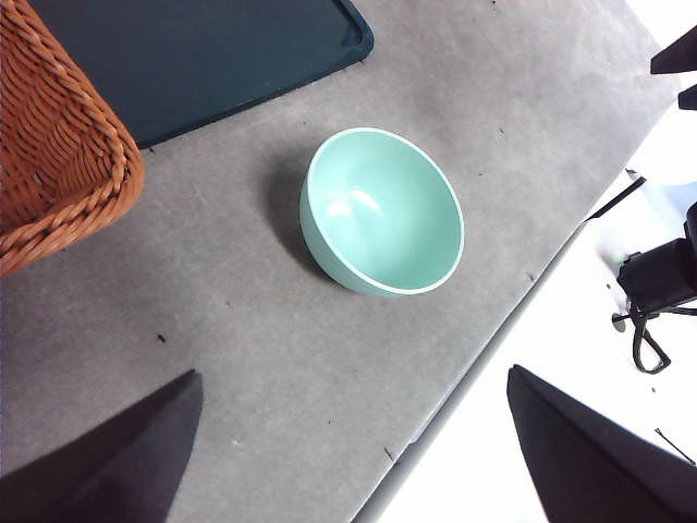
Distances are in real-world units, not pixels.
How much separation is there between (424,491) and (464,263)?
18.3 cm

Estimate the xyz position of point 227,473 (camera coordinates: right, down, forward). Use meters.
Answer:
(-0.071, 0.116, 0.272)

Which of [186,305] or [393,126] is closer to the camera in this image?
[186,305]

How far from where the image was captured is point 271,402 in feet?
0.977

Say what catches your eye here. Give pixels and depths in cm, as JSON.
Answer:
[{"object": "bowl", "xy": [380, 209], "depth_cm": 38.6}, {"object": "tray", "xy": [196, 55], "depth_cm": 35.7}]

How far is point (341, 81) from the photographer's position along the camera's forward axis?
42.5 centimetres

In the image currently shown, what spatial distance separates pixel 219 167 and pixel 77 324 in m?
0.134

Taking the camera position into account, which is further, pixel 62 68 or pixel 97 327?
pixel 97 327

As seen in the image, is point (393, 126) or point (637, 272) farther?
point (637, 272)

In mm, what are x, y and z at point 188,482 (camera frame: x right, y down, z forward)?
(-88, 116, 262)

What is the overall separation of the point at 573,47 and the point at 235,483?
2.160 feet

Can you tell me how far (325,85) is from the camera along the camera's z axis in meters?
0.414

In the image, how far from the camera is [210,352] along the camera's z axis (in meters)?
0.291

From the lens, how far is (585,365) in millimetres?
441

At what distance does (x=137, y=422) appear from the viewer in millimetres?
94

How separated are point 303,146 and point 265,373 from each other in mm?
176

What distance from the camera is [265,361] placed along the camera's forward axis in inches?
11.98

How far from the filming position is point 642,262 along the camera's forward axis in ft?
1.615
